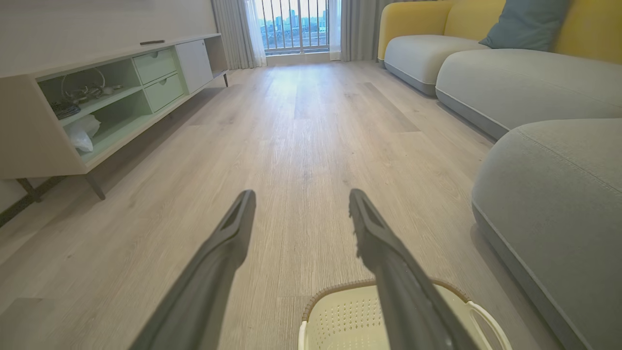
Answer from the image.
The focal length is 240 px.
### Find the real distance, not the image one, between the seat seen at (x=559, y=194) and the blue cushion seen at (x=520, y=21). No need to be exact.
1629 mm

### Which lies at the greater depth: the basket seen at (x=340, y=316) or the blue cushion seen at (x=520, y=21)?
the blue cushion

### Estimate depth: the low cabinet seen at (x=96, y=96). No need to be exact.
997 mm

